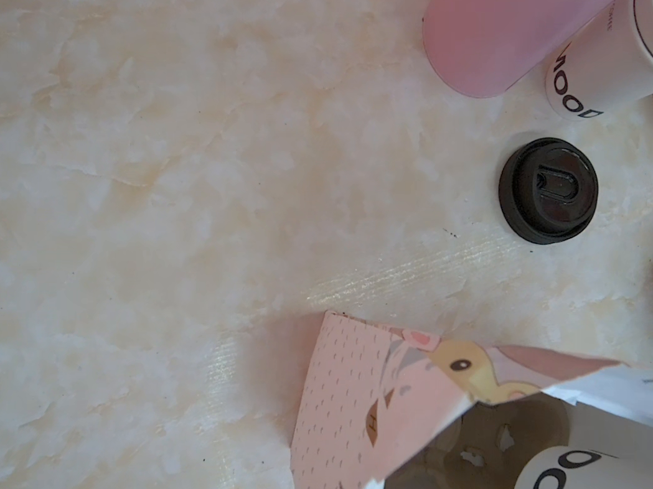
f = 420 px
**Which edge of the photo, right or left, is the black lid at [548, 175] nearer to?
a. left b. right**
b. right

**Using clock directions with 12 straight ahead, is the black lid nearer 9 o'clock or 3 o'clock for someone behind the camera facing the same way?
a. 9 o'clock b. 3 o'clock**
b. 3 o'clock

